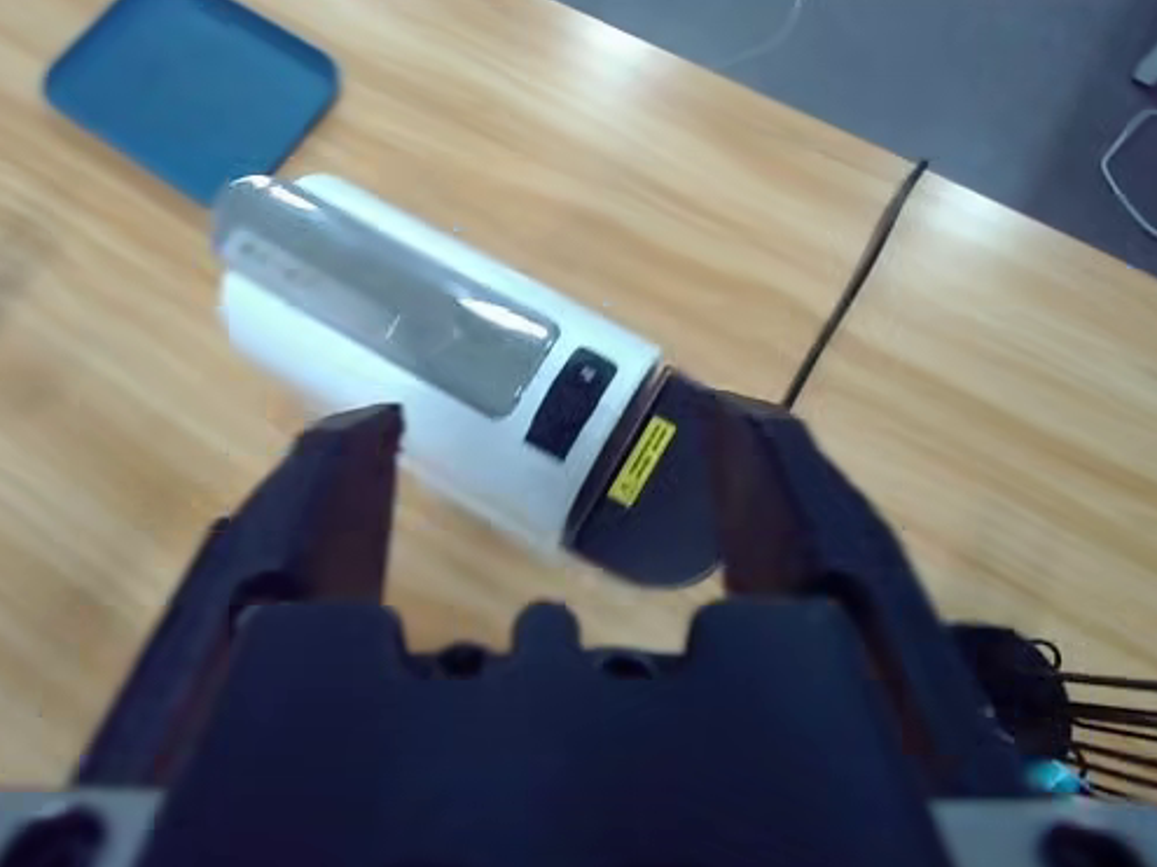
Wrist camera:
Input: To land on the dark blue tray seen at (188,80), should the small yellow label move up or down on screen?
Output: up
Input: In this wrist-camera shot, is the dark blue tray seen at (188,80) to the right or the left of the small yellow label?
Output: left
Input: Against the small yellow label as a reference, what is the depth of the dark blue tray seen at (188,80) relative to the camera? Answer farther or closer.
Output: farther
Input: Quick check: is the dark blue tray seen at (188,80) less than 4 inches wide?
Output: No
